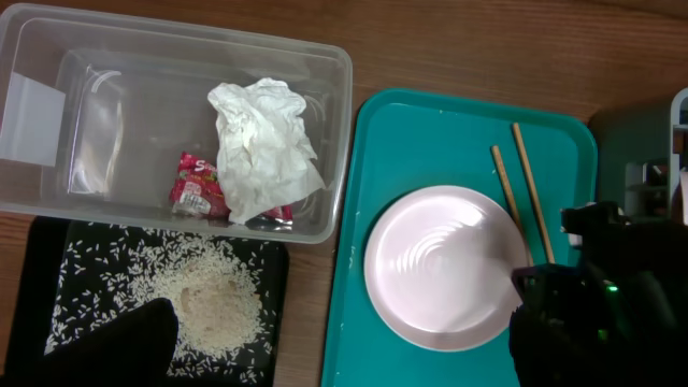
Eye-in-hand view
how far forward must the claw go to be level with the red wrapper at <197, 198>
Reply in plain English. In the pointing direction, the distance still to close between the jaws and the red wrapper at <197, 198> is 265 millimetres.
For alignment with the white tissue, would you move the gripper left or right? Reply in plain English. From the hand's current position, the white tissue is to the left.
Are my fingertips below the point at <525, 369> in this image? No.
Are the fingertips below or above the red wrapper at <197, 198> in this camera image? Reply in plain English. In the camera image, the fingertips are below the red wrapper at <197, 198>.
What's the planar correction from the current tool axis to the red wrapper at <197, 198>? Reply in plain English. To line the gripper up with the red wrapper at <197, 198> in its own frame, it should move 160 millimetres to the left and 97 millimetres down.
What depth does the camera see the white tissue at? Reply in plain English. Looking through the camera, the white tissue is about 375 millimetres away.
